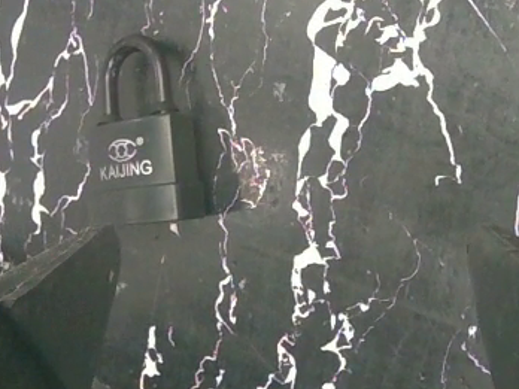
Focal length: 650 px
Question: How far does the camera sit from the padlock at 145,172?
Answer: Around 28 cm.

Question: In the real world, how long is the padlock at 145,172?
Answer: Around 9 cm.

